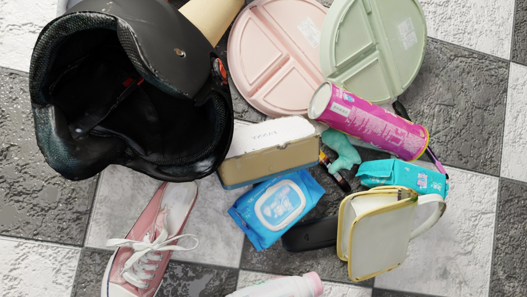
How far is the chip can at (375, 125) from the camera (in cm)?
66.1
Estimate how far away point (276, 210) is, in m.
0.610
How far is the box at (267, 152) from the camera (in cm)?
61.3
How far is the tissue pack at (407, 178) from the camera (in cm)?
66.0
